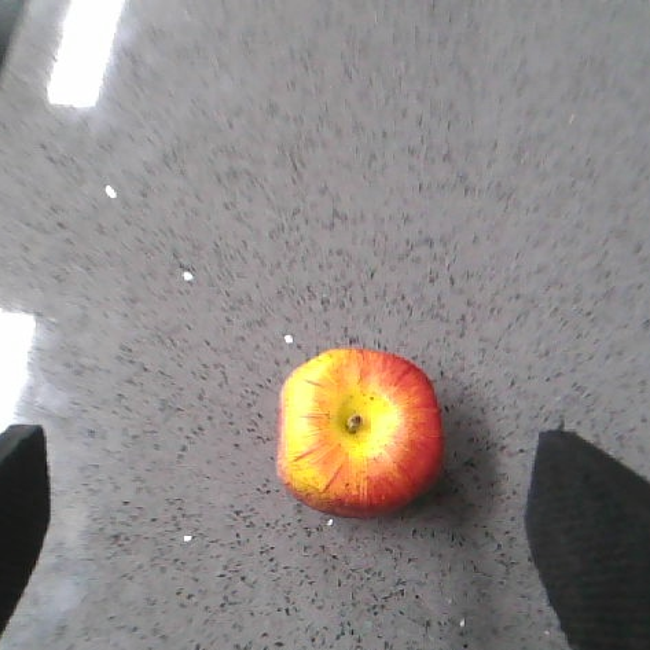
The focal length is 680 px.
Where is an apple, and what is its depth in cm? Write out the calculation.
Location: (359, 415)
Opposite edges: (357, 515), (365, 349)
Apparent span = √((365 - 357)² + (515 - 349)²) = 166 px
True span ≈ 6.5 cm
Depth = focal length × true span / apparent span = 680 × 6.5 / 166 = 26.6 cm
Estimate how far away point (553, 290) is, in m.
0.351
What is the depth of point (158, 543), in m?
0.309
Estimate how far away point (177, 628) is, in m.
0.295
